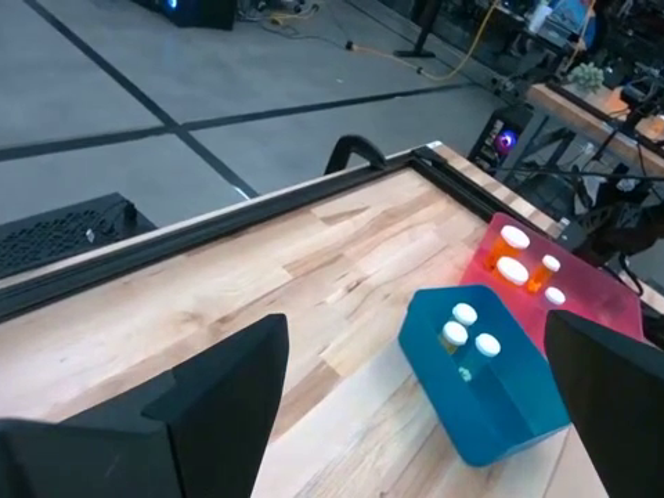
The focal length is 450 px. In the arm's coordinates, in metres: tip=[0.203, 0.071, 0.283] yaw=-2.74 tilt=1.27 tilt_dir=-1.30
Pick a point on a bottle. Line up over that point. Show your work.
Bottle: pixel (484, 352)
Where the gripper would land: below the image
Error right in the image ≈ 0.218 m
Error up in the image ≈ 0.239 m
Image right, in the arm's axes = (cos(yaw), sin(yaw)) = (cos(-2.74), sin(-2.74)) = (-0.920, -0.391)
Image up, in the arm's axes = (-sin(yaw), cos(yaw)) = (0.391, -0.920)
Move = error right × image right + error up × image up = 0.218 × (-0.920, -0.391) + 0.239 × (0.391, -0.920) = (-0.107, -0.305) m
Goal = tip + move = (0.203, 0.071) + (-0.107, -0.305) = (0.096, -0.234) m
Distance to move = √((-0.107)² + (-0.305)²) = 0.323 m
Lined up before the move (within 0.02 m)? 0.323 ≥ 0.02, so no
